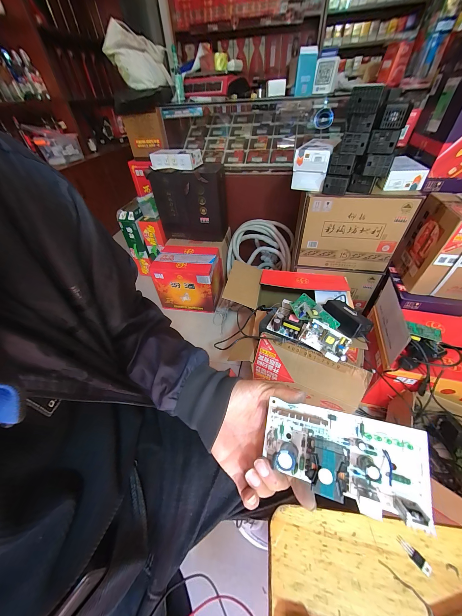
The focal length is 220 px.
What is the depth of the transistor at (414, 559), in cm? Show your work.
Edge pixels: (397, 537), (431, 574)
Actual span ≈ 5.3 cm
Apparent span = √((431 - 397)² + (574 - 537)²) = 50 px
Distance = focal length · actual span / apparent span = 220 · 5.3 / 50 = 23.3 cm
